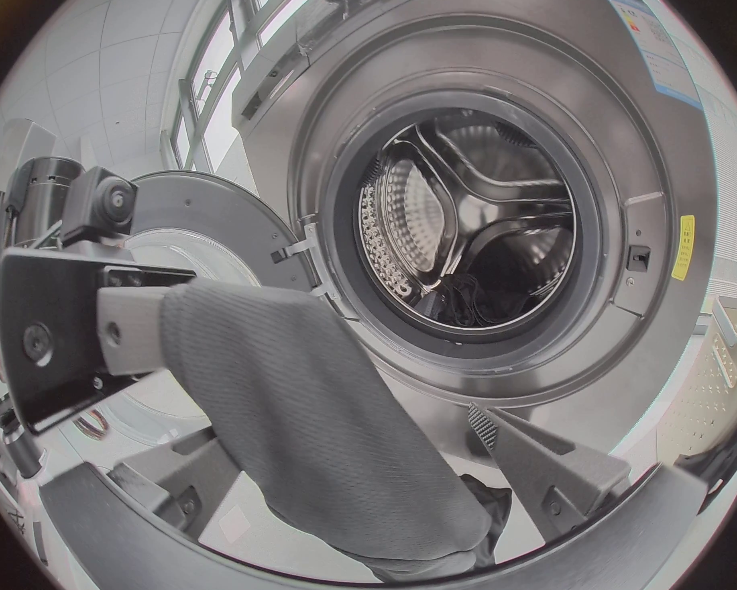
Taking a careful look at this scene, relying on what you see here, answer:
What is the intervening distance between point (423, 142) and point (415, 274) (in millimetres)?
331

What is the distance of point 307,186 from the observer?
264mm

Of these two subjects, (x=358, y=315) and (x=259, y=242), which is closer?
(x=259, y=242)

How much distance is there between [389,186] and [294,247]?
31.0 cm

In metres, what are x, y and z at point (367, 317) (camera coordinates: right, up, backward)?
(-0.002, -0.034, -0.324)

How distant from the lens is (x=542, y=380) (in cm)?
19.2

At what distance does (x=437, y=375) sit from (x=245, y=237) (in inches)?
13.26

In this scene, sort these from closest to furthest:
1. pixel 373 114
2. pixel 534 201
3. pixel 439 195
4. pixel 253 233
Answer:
1. pixel 373 114
2. pixel 253 233
3. pixel 534 201
4. pixel 439 195

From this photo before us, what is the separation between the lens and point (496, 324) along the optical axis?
0.287 metres

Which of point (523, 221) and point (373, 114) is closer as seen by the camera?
point (373, 114)

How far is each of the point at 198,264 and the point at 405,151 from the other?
476 millimetres

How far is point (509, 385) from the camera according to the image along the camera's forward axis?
0.223 metres

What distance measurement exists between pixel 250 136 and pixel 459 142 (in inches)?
15.61

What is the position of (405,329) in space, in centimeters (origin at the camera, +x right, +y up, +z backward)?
(5.9, -5.6, -32.8)

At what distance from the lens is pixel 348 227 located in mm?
304

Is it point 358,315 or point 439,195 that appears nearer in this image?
point 358,315

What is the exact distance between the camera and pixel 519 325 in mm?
244

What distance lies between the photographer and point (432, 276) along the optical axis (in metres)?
0.551

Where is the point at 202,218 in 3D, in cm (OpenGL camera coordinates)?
(-21.5, 10.0, -21.8)

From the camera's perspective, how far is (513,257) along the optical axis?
1.328 ft

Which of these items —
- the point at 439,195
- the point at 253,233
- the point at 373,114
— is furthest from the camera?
the point at 439,195

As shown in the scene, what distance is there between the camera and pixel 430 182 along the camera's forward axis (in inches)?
16.87

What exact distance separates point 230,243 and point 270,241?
55mm
